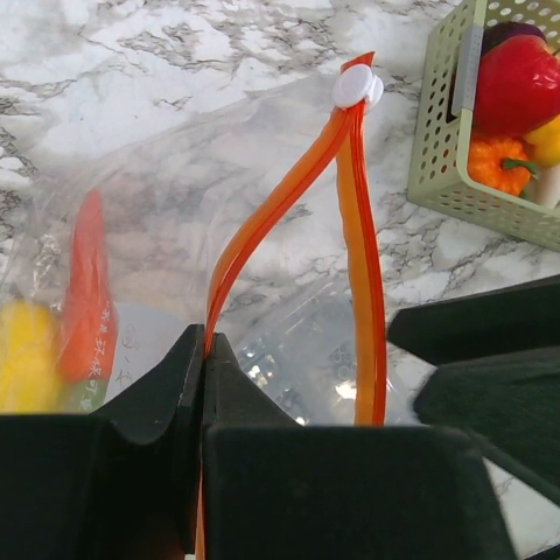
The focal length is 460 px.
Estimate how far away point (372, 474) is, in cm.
3.0
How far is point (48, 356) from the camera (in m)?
0.295
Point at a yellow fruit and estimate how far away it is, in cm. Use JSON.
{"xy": [14, 373], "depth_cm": 29.3}
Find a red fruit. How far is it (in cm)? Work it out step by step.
Location: (525, 84)
Endpoints: (521, 135), (532, 35)
Apparent size = √((532 − 521)² + (135 − 35)²) = 101 px
Real size ≈ 7.9 cm
Depth = focal length × real size ÷ apparent size = 460 × 7.9 ÷ 101 = 36.0 cm
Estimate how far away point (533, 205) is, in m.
0.390
